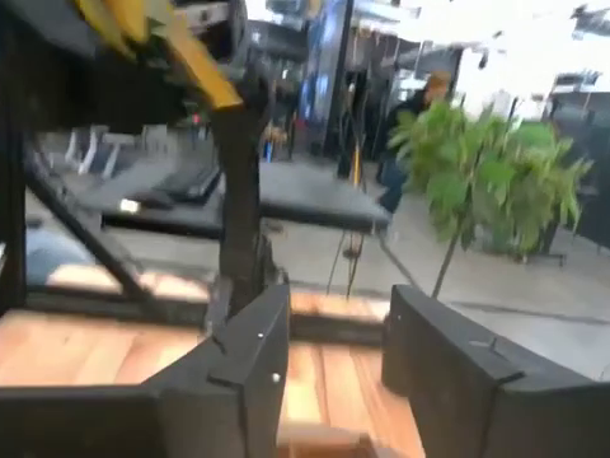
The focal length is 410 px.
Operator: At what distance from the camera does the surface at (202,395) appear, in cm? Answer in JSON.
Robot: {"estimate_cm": 4.0}
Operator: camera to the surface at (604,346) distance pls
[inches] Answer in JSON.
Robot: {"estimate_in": 112.1}
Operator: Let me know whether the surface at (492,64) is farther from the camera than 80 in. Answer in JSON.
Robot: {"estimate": true}
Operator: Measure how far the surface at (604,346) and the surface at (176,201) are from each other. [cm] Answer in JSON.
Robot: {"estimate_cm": 312.9}
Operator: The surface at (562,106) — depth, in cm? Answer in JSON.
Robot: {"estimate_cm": 451.4}
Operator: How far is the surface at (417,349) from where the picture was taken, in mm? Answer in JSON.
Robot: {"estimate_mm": 88}
